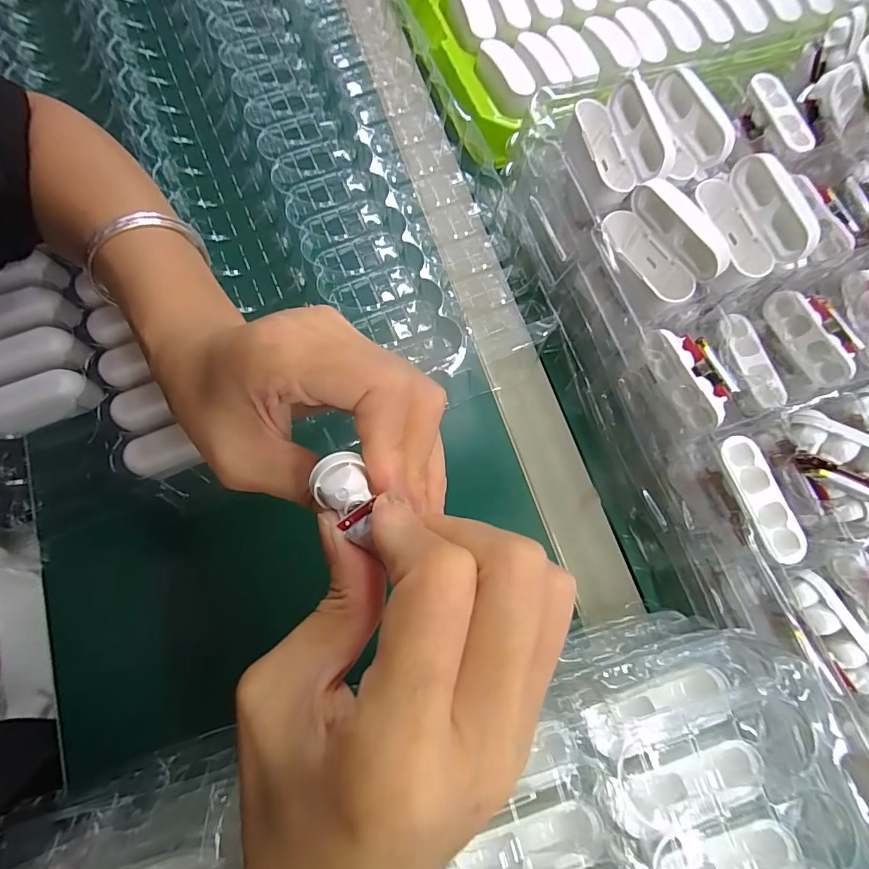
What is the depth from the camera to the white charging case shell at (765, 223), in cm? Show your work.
Edge pixels: (736, 162), (794, 265)
True size across the line of sight ≈ 6.7 cm
Apparent size = √((794 - 736)² + (265 - 162)²) = 118 px
Focal length ≈ 450 px
Depth = focal length · true size / apparent size = 450 · 6.7 / 118 = 25.6 cm
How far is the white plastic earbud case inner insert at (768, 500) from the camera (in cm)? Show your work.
Edge pixels: (729, 437), (796, 564)
True size across the line of sight ≈ 7.2 cm
Apparent size = √((796 - 729)² + (564 - 437)²) = 144 px
Depth = focal length · true size / apparent size = 450 · 7.2 / 144 = 22.5 cm
